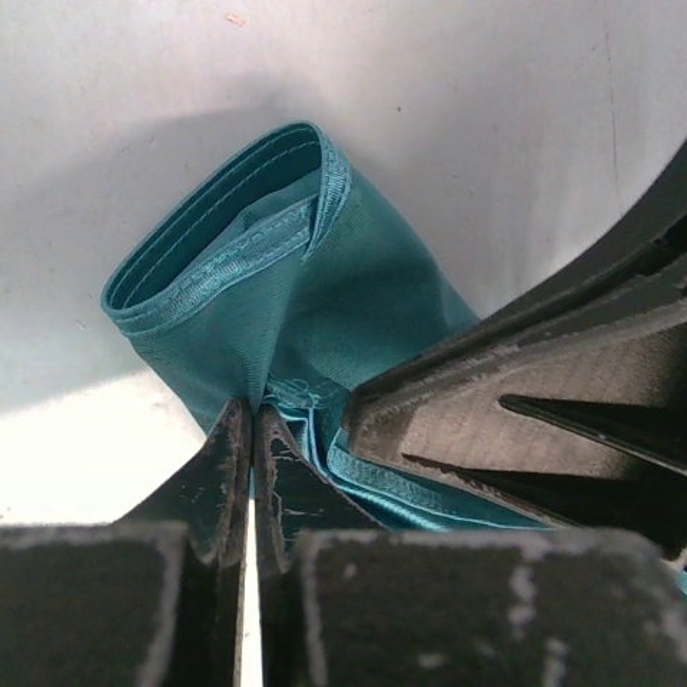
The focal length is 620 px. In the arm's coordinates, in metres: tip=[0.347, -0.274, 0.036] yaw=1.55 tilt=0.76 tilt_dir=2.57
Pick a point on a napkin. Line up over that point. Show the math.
Napkin: at (284, 274)
Spot straight below the gripper: (215, 388)
Error right in the image ≈ 0.005 m
Error up in the image ≈ 0.035 m
Image right, in the arm's axes = (cos(yaw), sin(yaw)) = (cos(1.55), sin(1.55)) = (0.021, 1.000)
Image up, in the arm's axes = (-sin(yaw), cos(yaw)) = (-1.000, 0.021)
Move = error right × image right + error up × image up = 0.005 × (0.021, 1.000) + 0.035 × (-1.000, 0.021) = (-0.035, 0.006) m
New position = tip + move = (0.347, -0.274) + (-0.035, 0.006) = (0.312, -0.268) m
Length of the move = √((-0.035)² + 0.006²) = 0.036 m
Lined up to begin with (within 0.02 m)? 0.036 ≥ 0.02, so no
